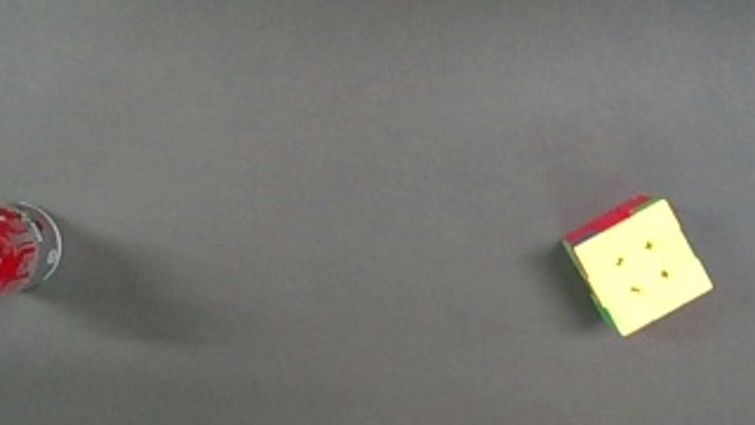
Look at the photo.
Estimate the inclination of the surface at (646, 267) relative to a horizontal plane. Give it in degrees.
1 degree

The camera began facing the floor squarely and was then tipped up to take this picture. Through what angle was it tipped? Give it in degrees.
4 degrees

